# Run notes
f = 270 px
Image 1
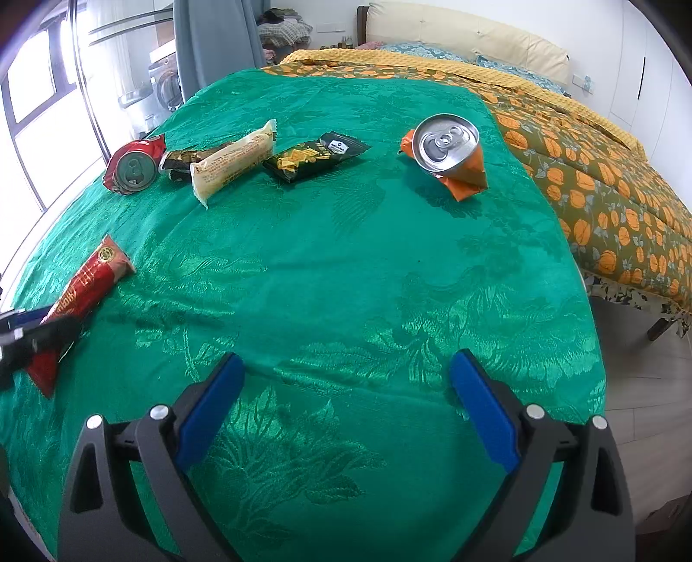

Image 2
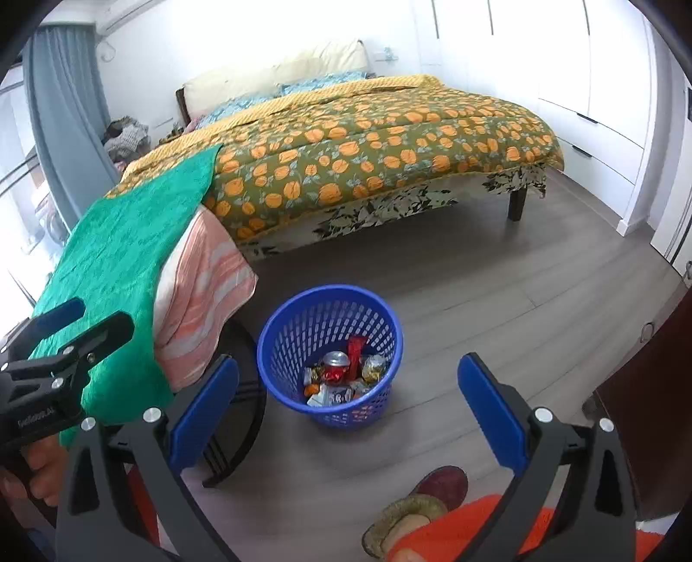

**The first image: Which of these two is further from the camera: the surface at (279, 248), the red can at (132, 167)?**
The red can at (132, 167) is the farther one.

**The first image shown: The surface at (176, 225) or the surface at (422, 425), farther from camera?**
The surface at (176, 225) is the farther one.

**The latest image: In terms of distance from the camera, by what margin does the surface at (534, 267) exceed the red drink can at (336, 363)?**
Looks like 9.4 inches.

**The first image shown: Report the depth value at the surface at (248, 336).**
Estimated at 4.6 inches.

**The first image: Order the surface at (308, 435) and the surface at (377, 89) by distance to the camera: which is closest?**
That would be the surface at (308, 435).

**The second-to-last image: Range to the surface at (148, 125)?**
69.8 inches.

